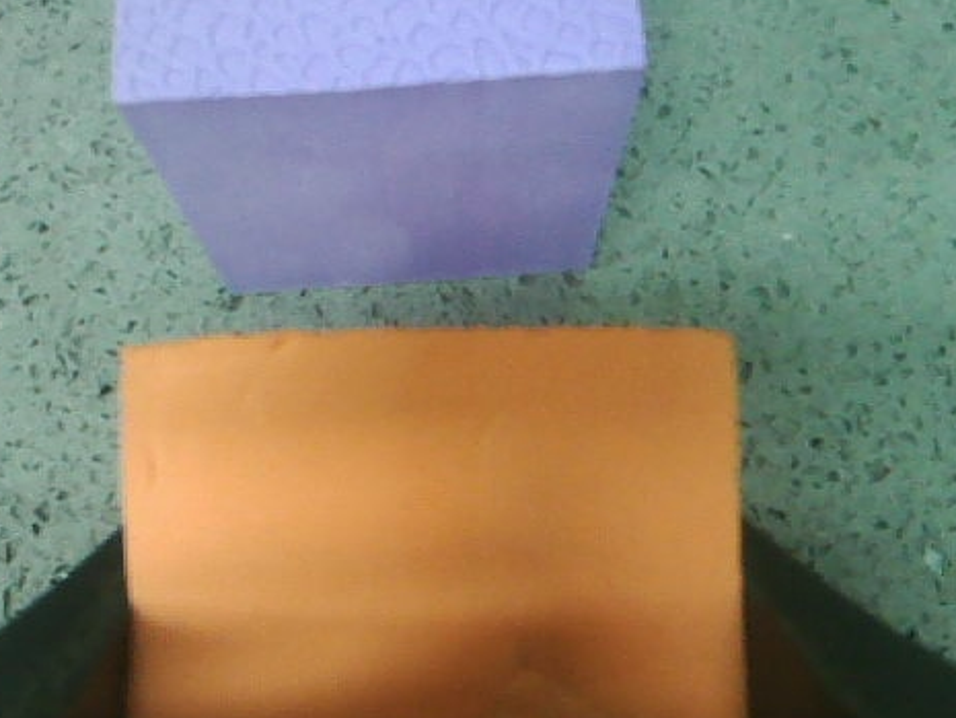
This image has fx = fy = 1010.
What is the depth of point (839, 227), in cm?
16.7
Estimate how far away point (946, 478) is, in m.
0.153
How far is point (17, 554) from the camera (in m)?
0.156
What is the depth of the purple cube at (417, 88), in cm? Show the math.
Actual size: about 5.9 cm
Endpoints: (114, 88), (640, 88)
Size in the image = 640 - 114 = 526 px
Depth = focal length * actual size / size in the image = 1010 * 5.9 / 526 = 11.3 cm
